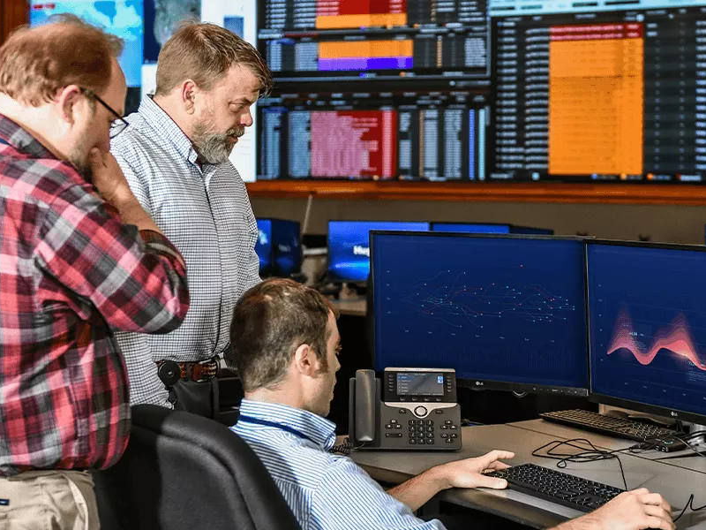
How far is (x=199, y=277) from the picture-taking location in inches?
98.1

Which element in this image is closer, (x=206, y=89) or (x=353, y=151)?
(x=206, y=89)

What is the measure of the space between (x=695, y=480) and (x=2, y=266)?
4.06 feet

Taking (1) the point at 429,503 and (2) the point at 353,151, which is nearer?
(1) the point at 429,503

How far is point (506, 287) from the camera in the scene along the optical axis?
2475 mm

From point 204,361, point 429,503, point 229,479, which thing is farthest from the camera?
point 204,361

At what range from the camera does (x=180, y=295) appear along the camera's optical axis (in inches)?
64.9

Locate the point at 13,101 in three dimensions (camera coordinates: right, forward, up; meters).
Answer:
(-0.44, 1.65, 0.21)

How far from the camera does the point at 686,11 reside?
5.36 meters

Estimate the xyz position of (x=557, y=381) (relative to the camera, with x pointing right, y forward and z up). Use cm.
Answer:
(41, 246, -23)

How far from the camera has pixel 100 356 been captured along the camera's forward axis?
64.3 inches

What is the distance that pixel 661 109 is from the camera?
17.9 ft

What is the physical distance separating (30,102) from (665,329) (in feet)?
3.89

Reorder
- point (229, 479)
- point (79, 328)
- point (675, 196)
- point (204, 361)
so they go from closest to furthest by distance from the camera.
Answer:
point (229, 479) → point (79, 328) → point (204, 361) → point (675, 196)

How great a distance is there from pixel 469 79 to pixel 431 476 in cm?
411

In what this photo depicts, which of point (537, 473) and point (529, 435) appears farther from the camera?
point (529, 435)

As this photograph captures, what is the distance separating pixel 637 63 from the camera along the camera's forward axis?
18.1 ft

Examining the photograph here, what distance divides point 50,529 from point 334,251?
13.2 ft

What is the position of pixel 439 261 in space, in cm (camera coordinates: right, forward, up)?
(18, 254, 1)

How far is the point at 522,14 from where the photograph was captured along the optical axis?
227 inches

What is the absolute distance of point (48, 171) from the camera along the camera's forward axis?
5.16 feet

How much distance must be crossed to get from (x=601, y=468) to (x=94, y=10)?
18.2 feet

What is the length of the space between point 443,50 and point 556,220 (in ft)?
3.26
